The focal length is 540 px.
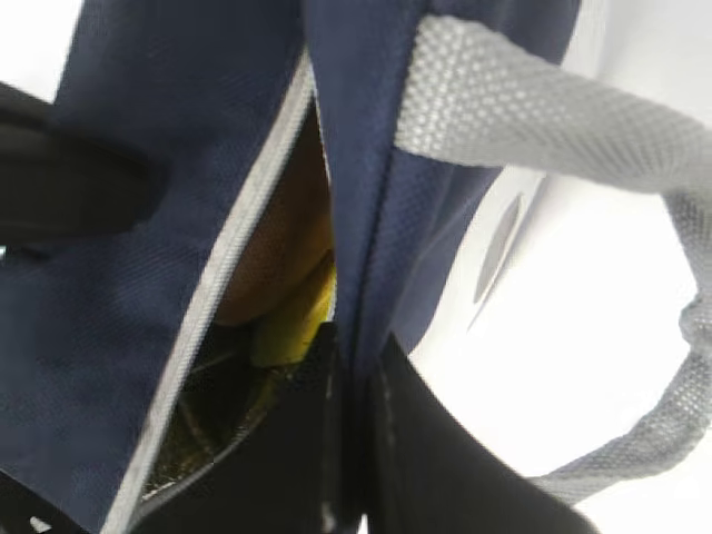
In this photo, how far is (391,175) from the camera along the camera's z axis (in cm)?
8.9

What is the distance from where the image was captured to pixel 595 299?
1.006 ft

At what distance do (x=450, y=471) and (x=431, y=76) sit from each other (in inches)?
2.25

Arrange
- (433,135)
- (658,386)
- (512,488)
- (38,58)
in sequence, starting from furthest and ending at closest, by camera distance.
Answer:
(38,58)
(658,386)
(433,135)
(512,488)

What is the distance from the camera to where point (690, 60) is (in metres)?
0.282

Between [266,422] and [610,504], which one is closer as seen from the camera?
[266,422]

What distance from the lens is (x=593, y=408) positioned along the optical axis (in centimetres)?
31.0

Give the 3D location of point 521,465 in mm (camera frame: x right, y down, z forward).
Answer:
(97, 130, 328)

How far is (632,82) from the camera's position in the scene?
293 mm

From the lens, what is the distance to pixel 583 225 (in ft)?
1.005

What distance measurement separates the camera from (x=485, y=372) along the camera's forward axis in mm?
333

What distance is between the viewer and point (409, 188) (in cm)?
9.0

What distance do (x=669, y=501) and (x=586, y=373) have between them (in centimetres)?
7.8

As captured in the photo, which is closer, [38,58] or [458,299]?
[458,299]

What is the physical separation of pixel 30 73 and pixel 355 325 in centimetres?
50.1

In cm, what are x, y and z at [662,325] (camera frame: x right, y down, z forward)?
(16.2, 4.2, 29.4)

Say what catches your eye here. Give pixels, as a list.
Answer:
- bread (284,250)

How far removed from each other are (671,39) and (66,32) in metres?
0.446
